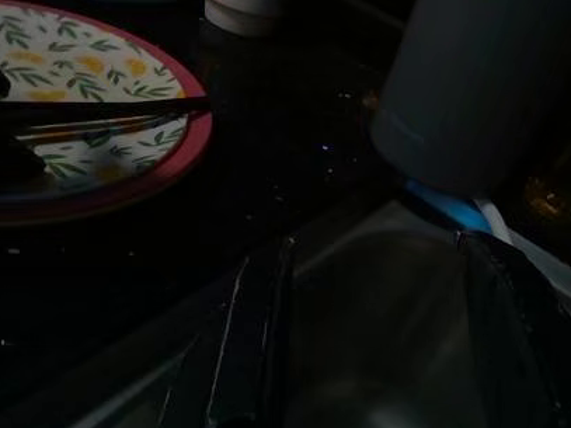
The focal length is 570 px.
**How far away from the viewer does pixel [465, 23] sit?**
32.0 cm

**How far away from the viewer does pixel [415, 30] sit?**
35.5 cm

**How far away from the viewer does pixel [261, 379] sit?**
7.5 cm

**How far away from the viewer does pixel [31, 126] sit?**
29.3 cm

**How far away from the viewer does pixel [278, 281] sit?**
9.4 cm

